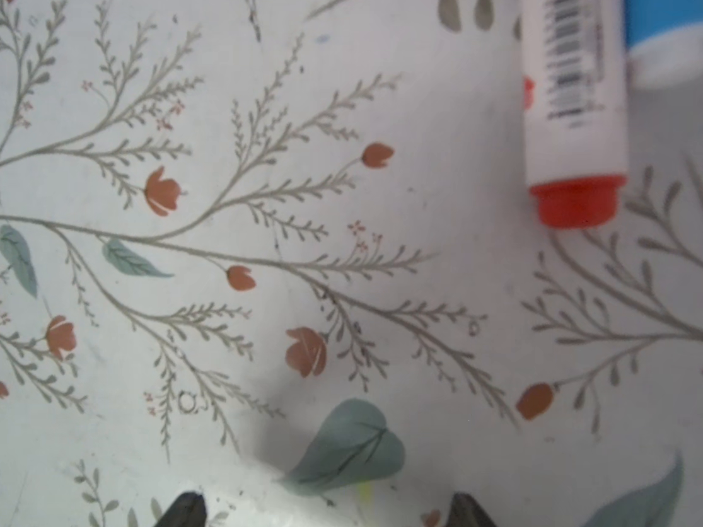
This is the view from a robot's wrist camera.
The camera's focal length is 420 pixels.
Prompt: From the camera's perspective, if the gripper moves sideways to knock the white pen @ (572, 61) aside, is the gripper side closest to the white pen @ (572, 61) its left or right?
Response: right

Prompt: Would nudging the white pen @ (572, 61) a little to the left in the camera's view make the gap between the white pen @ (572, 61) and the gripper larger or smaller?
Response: smaller

